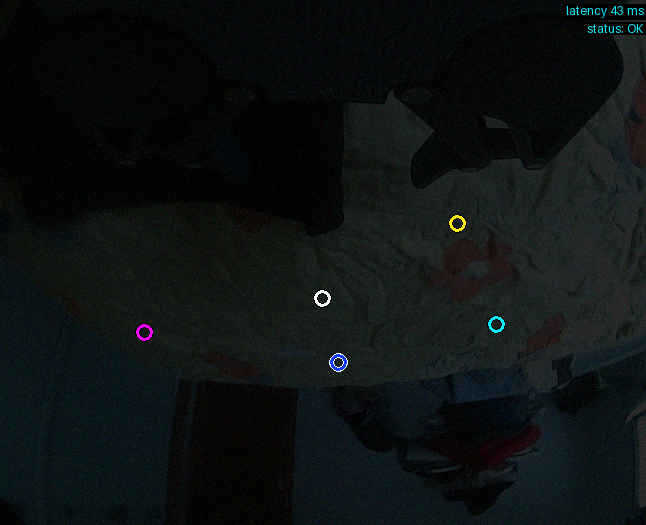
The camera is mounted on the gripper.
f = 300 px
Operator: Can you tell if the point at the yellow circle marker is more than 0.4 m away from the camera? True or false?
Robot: false
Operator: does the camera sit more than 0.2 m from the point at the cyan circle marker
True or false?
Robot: true
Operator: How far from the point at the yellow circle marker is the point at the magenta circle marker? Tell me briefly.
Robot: Roughly 0.446 m in a straight line.
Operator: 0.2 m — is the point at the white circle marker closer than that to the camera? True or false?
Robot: false
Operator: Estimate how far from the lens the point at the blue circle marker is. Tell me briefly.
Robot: Roughly 0.463 m from the viewpoint.
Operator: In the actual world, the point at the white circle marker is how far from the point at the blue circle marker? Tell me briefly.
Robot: I'd say 0.202 m.
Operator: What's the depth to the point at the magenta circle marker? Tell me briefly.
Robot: 0.392 m or so.
